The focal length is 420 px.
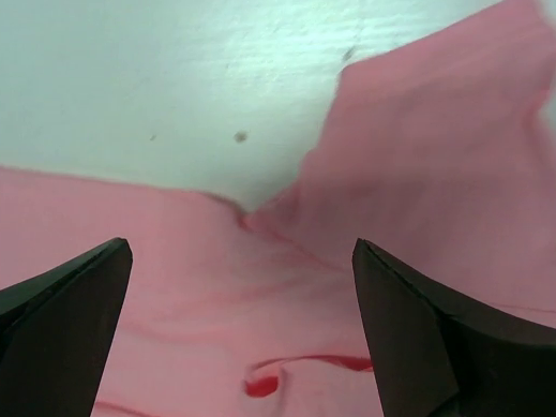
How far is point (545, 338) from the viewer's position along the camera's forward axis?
0.07 m

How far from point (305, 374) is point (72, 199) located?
19.5 cm

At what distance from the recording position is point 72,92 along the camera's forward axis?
0.835 ft

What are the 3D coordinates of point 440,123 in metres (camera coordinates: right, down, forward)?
(0.085, -0.045, 0.223)

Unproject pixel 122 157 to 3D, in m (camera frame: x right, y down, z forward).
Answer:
(-0.098, -0.033, 0.260)

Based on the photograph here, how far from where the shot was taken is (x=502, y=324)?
0.08m

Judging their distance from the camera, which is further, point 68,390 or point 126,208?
point 126,208

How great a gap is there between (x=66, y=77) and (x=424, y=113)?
0.21 meters

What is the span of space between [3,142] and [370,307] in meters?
0.27

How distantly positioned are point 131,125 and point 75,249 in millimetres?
100

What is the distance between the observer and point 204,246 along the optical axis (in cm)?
26.7

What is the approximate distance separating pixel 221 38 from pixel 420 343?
195 mm

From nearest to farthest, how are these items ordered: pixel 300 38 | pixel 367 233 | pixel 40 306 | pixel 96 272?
pixel 40 306 < pixel 96 272 < pixel 300 38 < pixel 367 233

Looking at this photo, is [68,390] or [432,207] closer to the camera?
[68,390]

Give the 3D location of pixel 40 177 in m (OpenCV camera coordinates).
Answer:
(-0.161, -0.021, 0.275)

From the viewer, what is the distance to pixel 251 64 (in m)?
0.23

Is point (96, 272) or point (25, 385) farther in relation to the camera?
point (96, 272)

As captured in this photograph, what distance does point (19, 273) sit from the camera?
30.2 cm

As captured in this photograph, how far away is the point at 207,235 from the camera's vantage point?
10.42 inches

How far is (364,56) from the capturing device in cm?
22.0

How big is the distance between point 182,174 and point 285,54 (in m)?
0.09

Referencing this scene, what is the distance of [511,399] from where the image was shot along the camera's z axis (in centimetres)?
6.1

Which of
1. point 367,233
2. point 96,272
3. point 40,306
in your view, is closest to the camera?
point 40,306
